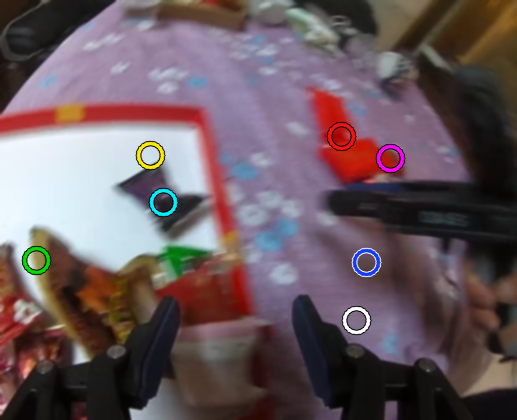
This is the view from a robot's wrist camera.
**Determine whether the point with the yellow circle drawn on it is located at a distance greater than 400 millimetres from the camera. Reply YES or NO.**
NO

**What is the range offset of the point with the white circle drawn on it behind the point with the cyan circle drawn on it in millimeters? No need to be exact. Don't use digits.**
thirty-six millimetres

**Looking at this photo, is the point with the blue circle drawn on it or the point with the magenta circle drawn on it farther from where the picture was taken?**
the point with the magenta circle drawn on it

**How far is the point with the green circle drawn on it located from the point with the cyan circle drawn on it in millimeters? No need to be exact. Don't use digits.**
one hundred four millimetres

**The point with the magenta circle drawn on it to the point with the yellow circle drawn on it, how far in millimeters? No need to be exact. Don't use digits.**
two hundred eighty-four millimetres

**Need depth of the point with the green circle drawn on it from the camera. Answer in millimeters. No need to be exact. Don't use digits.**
ninety-one millimetres

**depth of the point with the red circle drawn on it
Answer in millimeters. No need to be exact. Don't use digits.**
three hundred twenty-one millimetres

